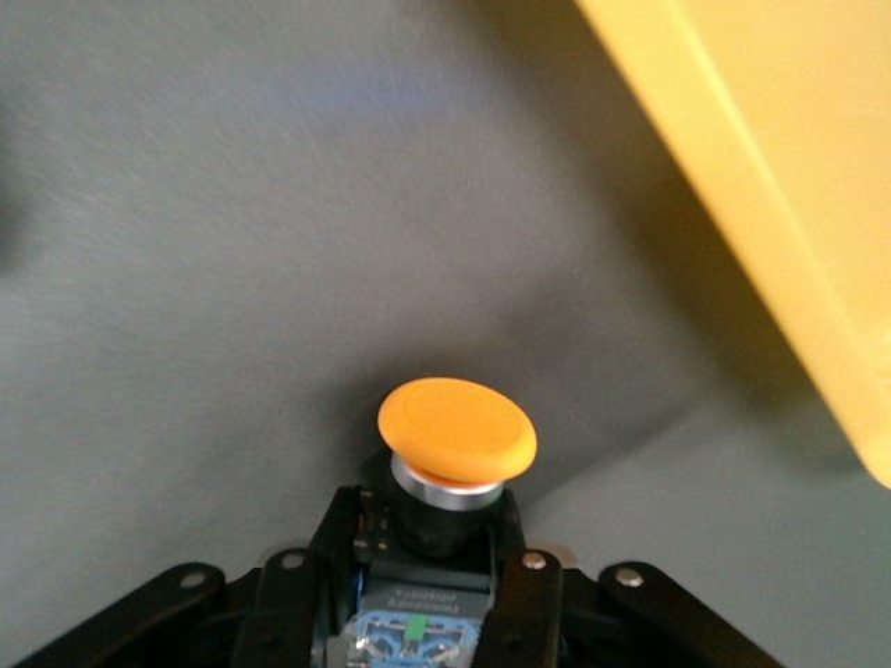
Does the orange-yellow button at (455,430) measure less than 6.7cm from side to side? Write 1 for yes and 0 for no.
1
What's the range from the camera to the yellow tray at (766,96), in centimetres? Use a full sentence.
The distance between the lens and the yellow tray at (766,96) is 13.9cm.
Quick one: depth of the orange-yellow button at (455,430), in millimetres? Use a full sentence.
The distance between the lens and the orange-yellow button at (455,430) is 135mm.
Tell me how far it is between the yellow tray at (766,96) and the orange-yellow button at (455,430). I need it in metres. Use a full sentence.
Taking depth into account, the yellow tray at (766,96) and the orange-yellow button at (455,430) are 0.118m apart.
